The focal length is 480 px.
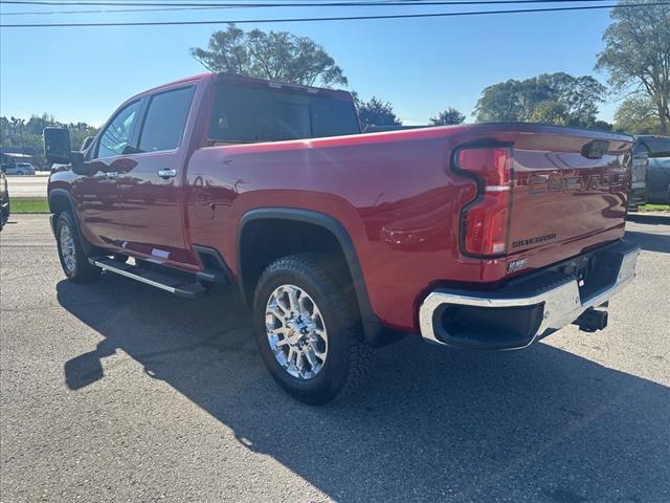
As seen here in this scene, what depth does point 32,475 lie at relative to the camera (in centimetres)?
241

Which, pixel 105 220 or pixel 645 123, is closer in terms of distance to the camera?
pixel 105 220

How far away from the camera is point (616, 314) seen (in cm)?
466

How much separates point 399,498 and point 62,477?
1646 mm

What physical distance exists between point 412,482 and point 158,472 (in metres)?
1.25

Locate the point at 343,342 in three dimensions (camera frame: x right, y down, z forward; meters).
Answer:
(0.05, 0.51, 2.73)

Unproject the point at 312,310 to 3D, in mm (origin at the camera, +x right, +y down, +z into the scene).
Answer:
(-138, 362, 2959)

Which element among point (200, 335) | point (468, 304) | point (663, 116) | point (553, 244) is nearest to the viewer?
point (468, 304)

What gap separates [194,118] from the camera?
148 inches

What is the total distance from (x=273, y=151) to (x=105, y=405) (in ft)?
6.33

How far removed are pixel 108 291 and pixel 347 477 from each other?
174 inches

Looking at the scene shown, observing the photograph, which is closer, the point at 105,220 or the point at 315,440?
the point at 315,440

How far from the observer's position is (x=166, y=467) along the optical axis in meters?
2.44

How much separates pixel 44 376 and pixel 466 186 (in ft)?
10.6

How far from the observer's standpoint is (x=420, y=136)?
7.28ft

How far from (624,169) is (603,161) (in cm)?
45

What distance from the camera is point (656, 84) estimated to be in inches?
1462

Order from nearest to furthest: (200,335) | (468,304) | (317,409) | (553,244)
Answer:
(468,304) → (553,244) → (317,409) → (200,335)

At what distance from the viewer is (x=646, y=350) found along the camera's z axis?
3.80 metres

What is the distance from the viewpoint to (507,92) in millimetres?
57625

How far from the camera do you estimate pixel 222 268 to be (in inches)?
143

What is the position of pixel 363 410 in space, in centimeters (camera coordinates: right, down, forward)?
(18, 97, 296)

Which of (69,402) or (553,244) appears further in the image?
(69,402)
